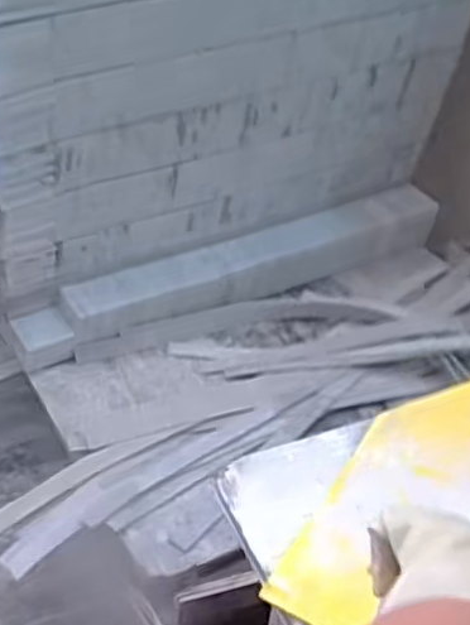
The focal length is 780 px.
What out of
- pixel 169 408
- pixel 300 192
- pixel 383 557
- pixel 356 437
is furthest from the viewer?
pixel 300 192

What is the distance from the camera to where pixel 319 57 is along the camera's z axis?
1.566 m

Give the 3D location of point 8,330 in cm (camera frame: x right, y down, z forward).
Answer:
(-46.9, 3.6, 158.8)

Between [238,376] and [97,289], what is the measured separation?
0.330 meters

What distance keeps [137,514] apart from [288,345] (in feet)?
1.710

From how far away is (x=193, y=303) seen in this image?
161.2cm

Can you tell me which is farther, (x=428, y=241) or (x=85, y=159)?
(x=428, y=241)

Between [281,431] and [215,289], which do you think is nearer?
[281,431]

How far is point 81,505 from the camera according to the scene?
128.3 centimetres

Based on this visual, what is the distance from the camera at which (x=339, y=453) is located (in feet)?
2.357

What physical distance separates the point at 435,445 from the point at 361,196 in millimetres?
1179

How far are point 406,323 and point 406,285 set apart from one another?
246mm

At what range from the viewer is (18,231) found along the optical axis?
4.755ft

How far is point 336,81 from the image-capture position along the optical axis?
5.325 ft

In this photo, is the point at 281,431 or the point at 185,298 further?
the point at 185,298

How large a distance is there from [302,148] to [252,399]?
549 mm

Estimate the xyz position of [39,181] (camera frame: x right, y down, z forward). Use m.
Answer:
(-0.353, -0.236, 1.413)

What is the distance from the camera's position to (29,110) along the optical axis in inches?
52.92

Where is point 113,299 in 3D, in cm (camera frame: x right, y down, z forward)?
(-24.3, -2.5, 155.0)

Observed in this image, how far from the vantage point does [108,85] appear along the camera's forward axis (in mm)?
1400

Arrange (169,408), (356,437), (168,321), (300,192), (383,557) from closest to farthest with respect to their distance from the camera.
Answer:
(383,557) → (356,437) → (169,408) → (168,321) → (300,192)

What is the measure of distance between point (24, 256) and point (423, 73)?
91.2 cm

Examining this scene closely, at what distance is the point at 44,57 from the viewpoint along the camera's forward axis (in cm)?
131.1
